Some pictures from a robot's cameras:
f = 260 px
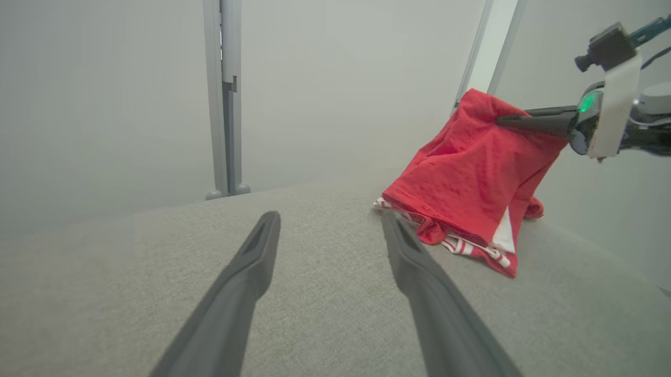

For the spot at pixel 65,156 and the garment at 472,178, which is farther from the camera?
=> The spot at pixel 65,156
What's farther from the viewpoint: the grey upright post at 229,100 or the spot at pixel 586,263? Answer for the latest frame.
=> The grey upright post at 229,100
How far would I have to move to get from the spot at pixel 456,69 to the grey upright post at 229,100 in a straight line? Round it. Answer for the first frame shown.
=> 35 in
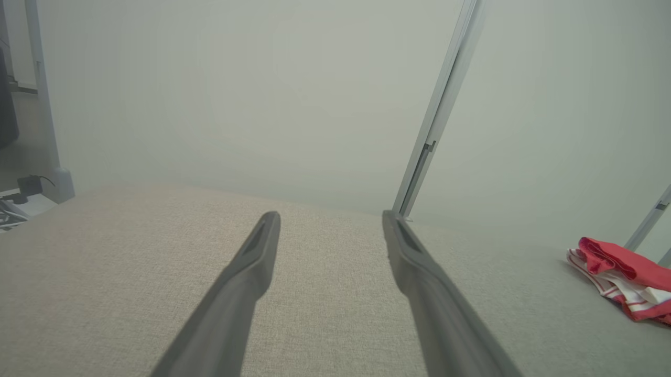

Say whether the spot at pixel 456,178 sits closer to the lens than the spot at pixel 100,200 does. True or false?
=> False
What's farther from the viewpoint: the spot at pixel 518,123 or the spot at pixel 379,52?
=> The spot at pixel 518,123
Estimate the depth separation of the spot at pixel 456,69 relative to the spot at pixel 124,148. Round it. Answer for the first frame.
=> 21 in
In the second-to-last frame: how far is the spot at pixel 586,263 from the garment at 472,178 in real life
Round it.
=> 8 in
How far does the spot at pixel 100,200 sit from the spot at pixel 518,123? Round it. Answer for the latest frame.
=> 39 in
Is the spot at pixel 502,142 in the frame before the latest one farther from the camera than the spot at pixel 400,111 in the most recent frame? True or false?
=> False
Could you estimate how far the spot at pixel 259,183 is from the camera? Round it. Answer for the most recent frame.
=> 30 in
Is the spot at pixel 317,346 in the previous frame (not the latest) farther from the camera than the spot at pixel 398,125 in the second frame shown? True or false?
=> False
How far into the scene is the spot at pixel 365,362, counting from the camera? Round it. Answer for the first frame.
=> 7 in
